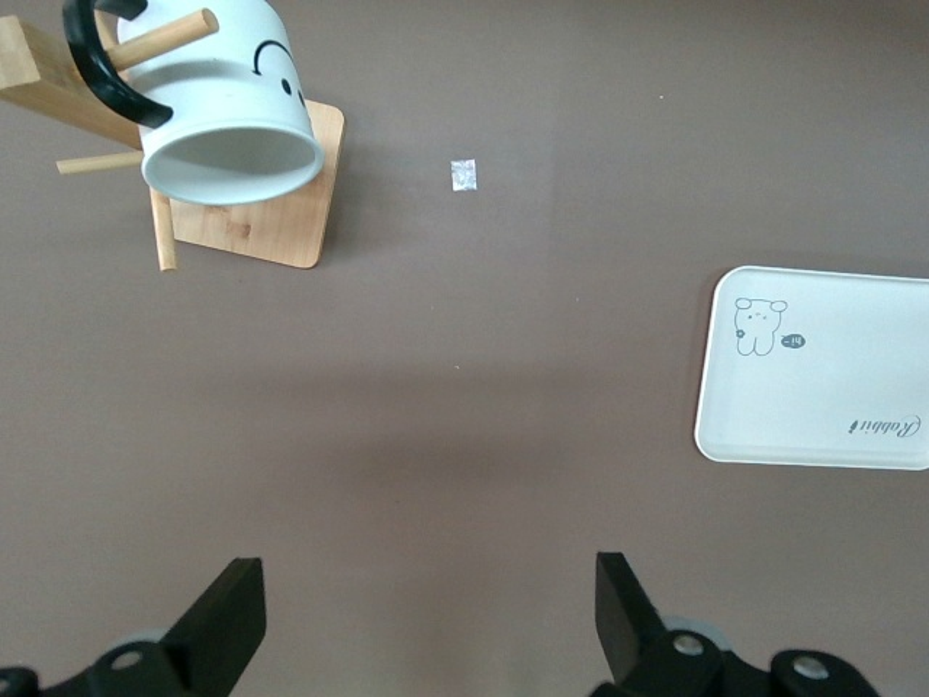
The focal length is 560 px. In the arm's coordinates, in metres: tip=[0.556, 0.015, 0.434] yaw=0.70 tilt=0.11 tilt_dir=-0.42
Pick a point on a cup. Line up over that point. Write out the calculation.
Cup: pixel (219, 102)
Where the gripper would land: (439, 335)
Gap right in the image ≈ -0.102 m
Gap up in the image ≈ 0.164 m
Image right, in the arm's axes = (cos(yaw), sin(yaw)) = (cos(0.70), sin(0.70)) = (0.765, 0.644)
Image up, in the arm's axes = (-sin(yaw), cos(yaw)) = (-0.644, 0.765)
Move = gap right × image right + gap up × image up = -0.102 × (0.765, 0.644) + 0.164 × (-0.644, 0.765) = (-0.184, 0.060) m
New position = tip + move = (0.556, 0.015) + (-0.184, 0.060) = (0.372, 0.075) m
Length of the move = √((-0.184)² + 0.060²) = 0.194 m
Lined up before the move (within 0.02 m)? 0.194 ≥ 0.02, so no
